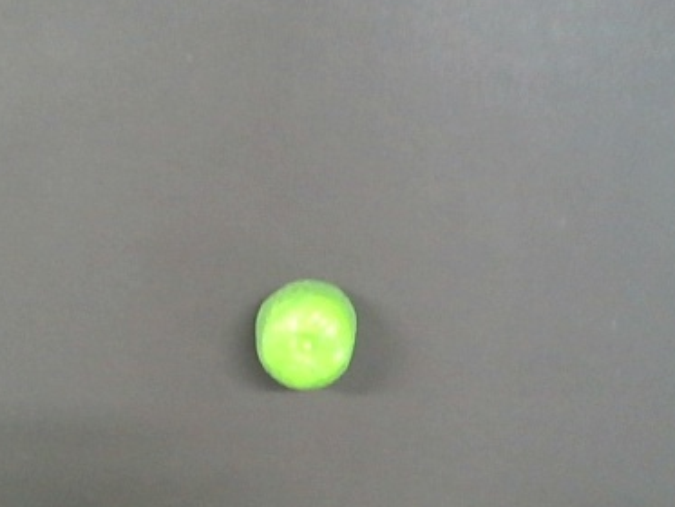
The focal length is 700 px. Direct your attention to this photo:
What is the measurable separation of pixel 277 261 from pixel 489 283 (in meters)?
0.158

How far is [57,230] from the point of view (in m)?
0.513

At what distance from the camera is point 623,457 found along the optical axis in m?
0.551

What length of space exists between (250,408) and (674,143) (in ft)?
1.193

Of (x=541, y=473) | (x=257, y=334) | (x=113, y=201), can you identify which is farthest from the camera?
(x=541, y=473)

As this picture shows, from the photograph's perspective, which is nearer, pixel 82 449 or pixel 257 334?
pixel 257 334

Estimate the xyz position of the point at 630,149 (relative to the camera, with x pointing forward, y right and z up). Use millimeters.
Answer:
(528, 208, 73)

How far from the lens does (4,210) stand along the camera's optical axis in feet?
1.674

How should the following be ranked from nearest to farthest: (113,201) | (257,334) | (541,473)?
(257,334)
(113,201)
(541,473)

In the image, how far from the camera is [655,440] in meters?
0.551

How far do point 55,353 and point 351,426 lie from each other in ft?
0.780

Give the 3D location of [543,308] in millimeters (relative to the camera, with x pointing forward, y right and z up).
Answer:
(537, 153, -42)

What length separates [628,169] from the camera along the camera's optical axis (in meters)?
0.530

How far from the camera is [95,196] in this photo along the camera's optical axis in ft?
1.682

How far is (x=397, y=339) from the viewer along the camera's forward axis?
534mm

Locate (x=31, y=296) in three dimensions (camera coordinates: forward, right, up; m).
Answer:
(0.517, -0.234, -0.032)

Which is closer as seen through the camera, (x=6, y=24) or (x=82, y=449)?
(x=6, y=24)

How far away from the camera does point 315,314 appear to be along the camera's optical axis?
18.10 inches

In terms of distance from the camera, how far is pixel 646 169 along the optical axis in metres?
0.531

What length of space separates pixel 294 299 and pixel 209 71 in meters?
0.177

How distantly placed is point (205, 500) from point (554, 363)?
0.959 feet

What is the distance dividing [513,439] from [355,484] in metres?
0.127
